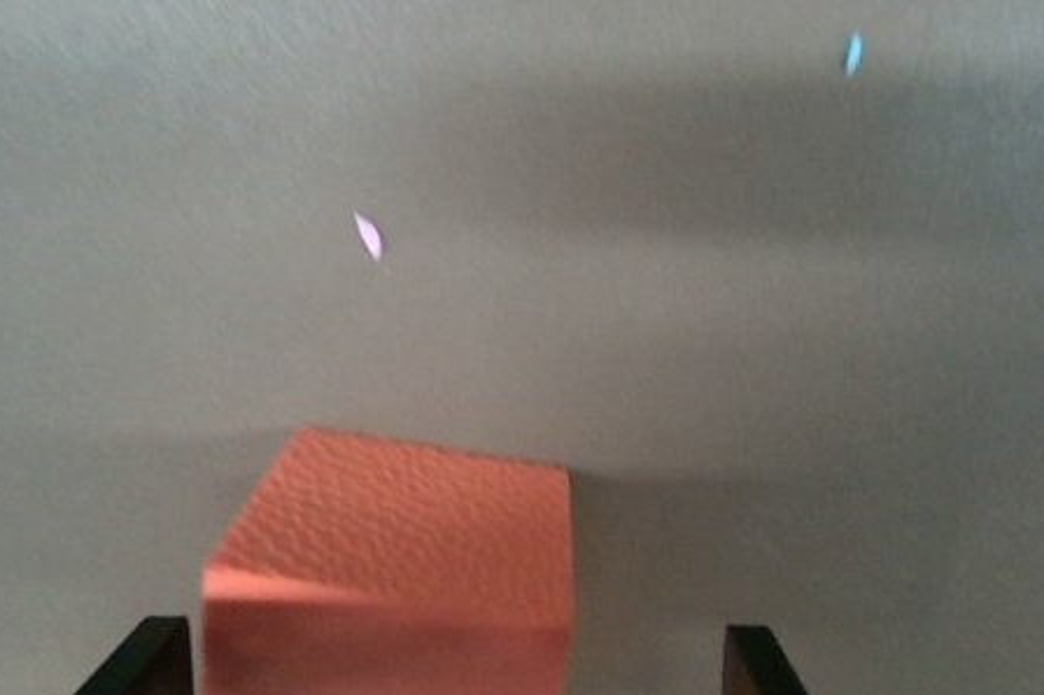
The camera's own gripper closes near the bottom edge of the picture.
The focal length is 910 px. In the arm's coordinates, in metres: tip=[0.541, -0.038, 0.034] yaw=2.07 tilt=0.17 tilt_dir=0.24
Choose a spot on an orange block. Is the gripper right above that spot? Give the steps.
Orange block: at (385, 670)
Where the gripper would land: (458, 669)
Offset right in the image: about -0.009 m
Offset up in the image: about 0.012 m
Image right, in the arm's axes = (cos(yaw), sin(yaw)) = (cos(2.07), sin(2.07)) = (-0.479, 0.878)
Image up, in the arm's axes = (-sin(yaw), cos(yaw)) = (-0.878, -0.479)
Move = offset right * image right + offset up * image up = -0.009 * (-0.479, 0.878) + 0.012 * (-0.878, -0.479) = (-0.006, -0.014) m
Target = tip + move = (0.541, -0.038) + (-0.006, -0.014) = (0.535, -0.052) m
Distance to move = sqrt((-0.006)^2 + (-0.014)^2) = 0.015 m
Lined up (within 0.02 m)? 0.015 < 0.02, so yes
